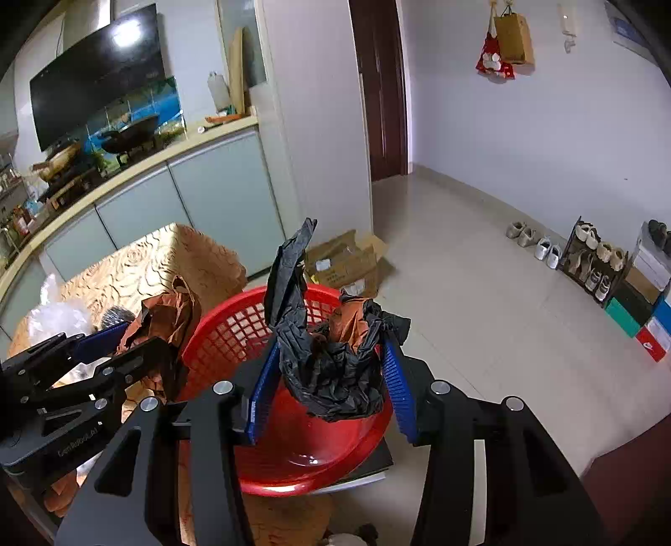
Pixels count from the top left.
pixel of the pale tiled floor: (482, 294)
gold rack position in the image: Not in view.
